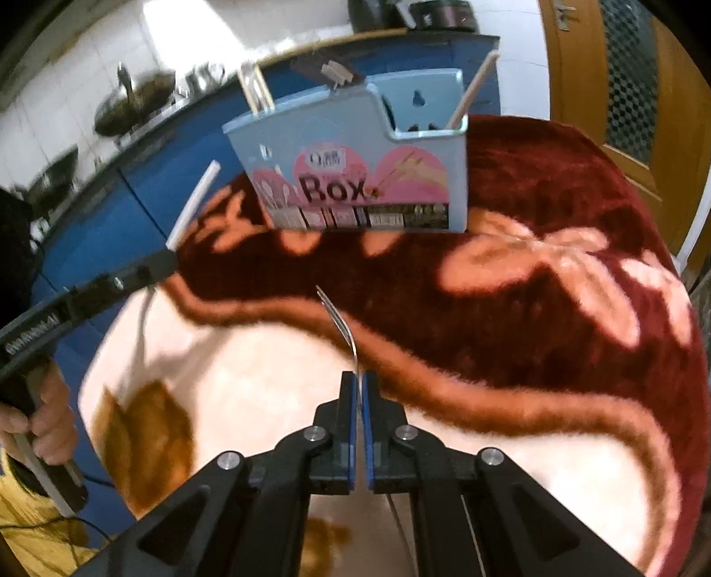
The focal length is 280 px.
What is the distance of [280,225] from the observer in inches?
10.14

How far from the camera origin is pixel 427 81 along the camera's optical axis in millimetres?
161

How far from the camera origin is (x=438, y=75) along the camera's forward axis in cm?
15.2

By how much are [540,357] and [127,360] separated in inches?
13.37

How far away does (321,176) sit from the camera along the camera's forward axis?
19.2 cm

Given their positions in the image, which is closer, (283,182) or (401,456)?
(401,456)

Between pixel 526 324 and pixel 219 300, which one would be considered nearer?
pixel 526 324

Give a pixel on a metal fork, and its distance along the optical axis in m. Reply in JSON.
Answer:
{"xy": [340, 323], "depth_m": 0.162}

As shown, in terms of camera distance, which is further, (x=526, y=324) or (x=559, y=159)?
(x=559, y=159)

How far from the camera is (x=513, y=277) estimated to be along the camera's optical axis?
150 mm

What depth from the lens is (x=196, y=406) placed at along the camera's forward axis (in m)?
0.151

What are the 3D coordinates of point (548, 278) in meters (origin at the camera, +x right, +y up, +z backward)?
(0.118, 0.008, -0.141)

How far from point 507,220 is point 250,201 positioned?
29.9 cm

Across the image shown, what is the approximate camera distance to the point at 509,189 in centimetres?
21.2

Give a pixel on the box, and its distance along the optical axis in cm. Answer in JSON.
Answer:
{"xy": [355, 175], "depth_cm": 18.3}

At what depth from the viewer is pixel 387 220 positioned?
207 millimetres

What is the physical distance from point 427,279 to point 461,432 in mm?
93

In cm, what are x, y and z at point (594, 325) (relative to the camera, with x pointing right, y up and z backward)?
(13.4, -1.8, -11.3)

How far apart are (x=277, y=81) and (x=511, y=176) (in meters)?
0.677
